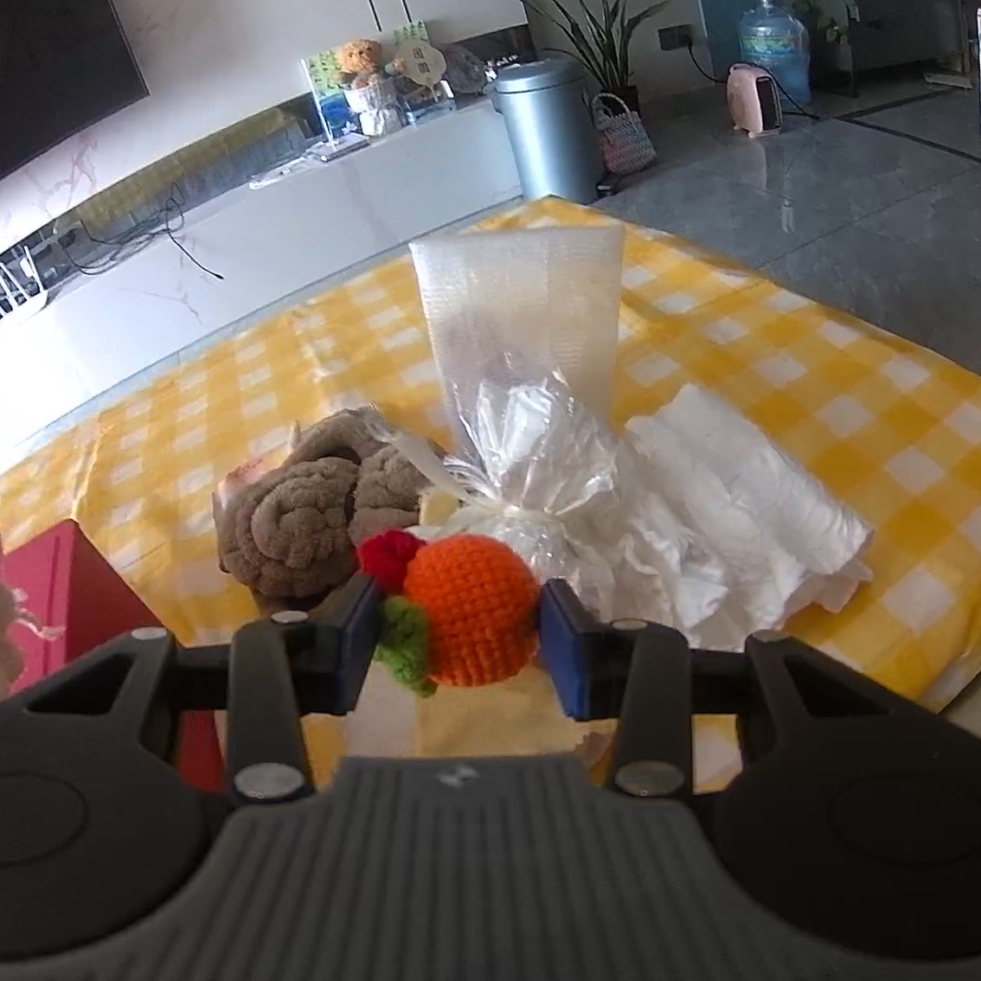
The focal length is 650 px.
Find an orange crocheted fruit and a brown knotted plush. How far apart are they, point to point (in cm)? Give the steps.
Orange crocheted fruit: at (478, 592), depth ≈ 11.9 cm
Brown knotted plush: at (291, 526), depth ≈ 29.2 cm
Difference across the image ≈ 8.3 cm
Depth difference = 29.2 - 11.9 = 17.3 cm
Straight-line distance = √(difference across the image² + depth difference²) = √(8.3² + 17.3²) = 19.2 cm
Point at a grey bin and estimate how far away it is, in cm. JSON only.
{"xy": [541, 96], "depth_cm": 143.4}
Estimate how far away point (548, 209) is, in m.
0.636
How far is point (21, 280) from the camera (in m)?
1.500
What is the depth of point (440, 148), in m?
1.622
